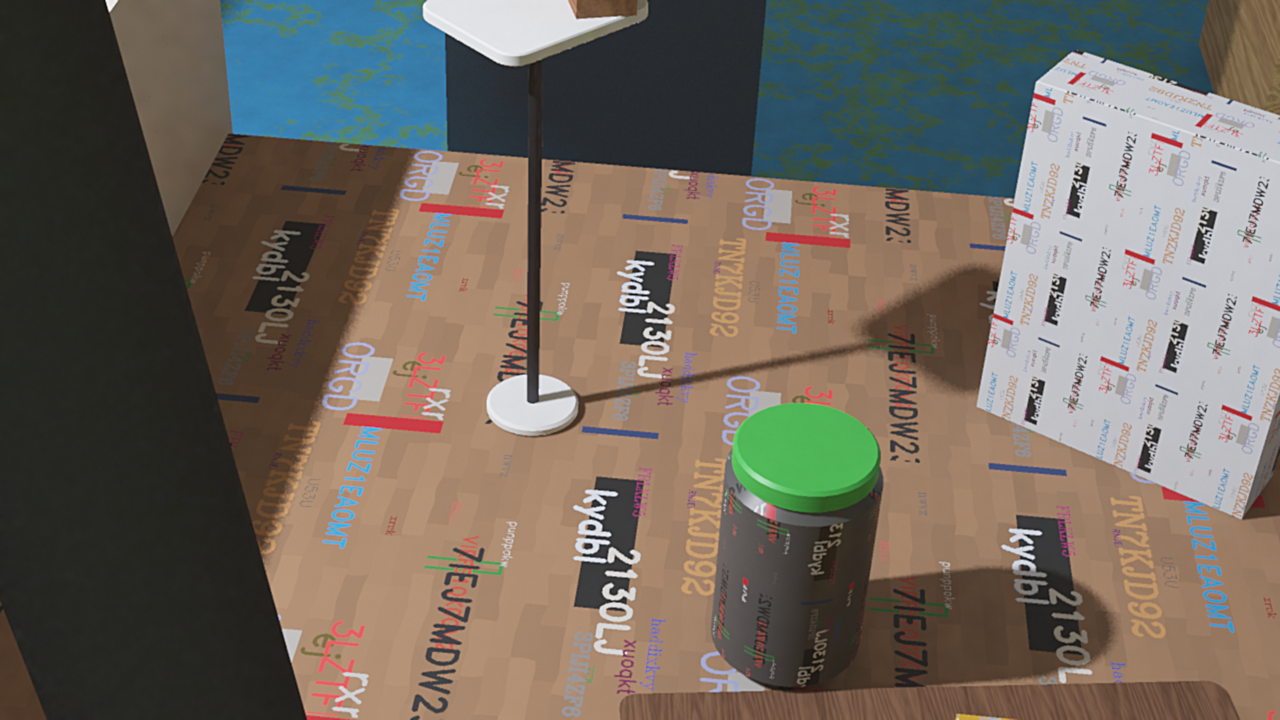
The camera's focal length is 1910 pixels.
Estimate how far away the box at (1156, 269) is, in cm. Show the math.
True size ~ 26.1 cm
Endpoints: (1121, 467), (1190, 87)
Apparent size = sqrt((1190 - 1121)**2 + (467 - 87)**2) = 386 px
Depth = focal length * true size / apparent size = 1910 * 26.1 / 386 = 129.1 cm
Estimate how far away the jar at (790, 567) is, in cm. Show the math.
True size ~ 16.3 cm
Endpoints: (774, 684), (814, 404)
Apparent size = sqrt((814 - 774)**2 + (684 - 404)**2) = 283 px
Depth = focal length * true size / apparent size = 1910 * 16.3 / 283 = 110.0 cm
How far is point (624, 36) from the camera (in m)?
2.211
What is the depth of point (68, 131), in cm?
48.0
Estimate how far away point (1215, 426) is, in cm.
122.4
